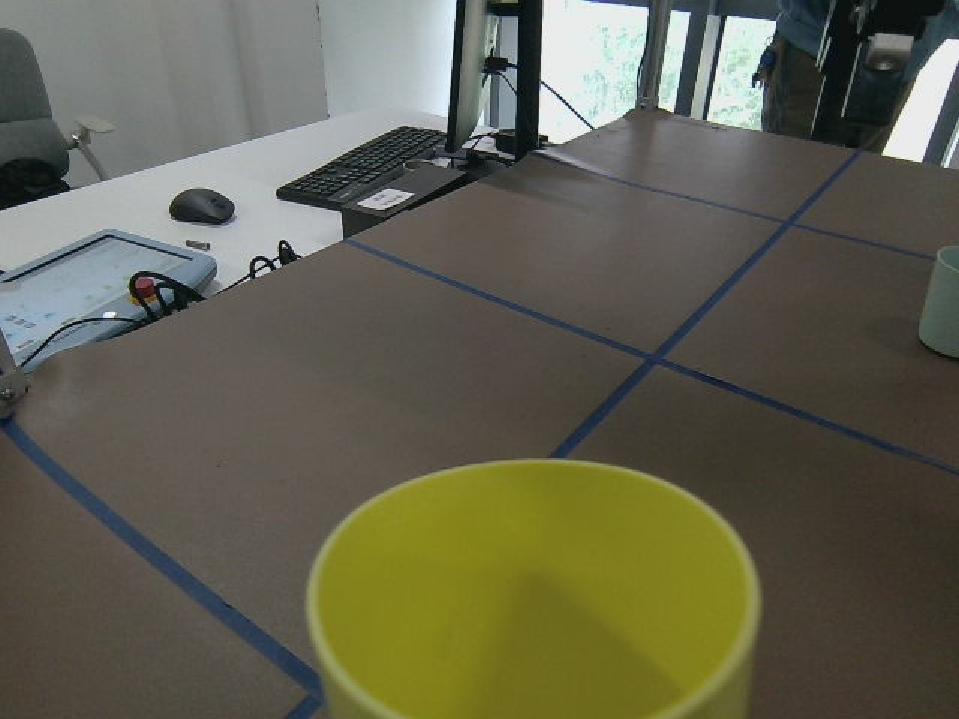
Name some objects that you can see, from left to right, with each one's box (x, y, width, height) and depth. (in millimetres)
1. gray office chair: [0, 28, 115, 152], 1988 mm
2. gray tablet device: [0, 229, 216, 142], 882 mm
3. red emergency stop button: [135, 277, 21, 24], 759 mm
4. black computer mouse: [169, 187, 66, 38], 1092 mm
5. black keyboard: [276, 126, 169, 84], 1311 mm
6. yellow cup: [306, 460, 454, 259], 134 mm
7. black box: [342, 163, 126, 74], 1060 mm
8. black monitor: [445, 0, 97, 159], 965 mm
9. light green cup: [919, 246, 40, 111], 629 mm

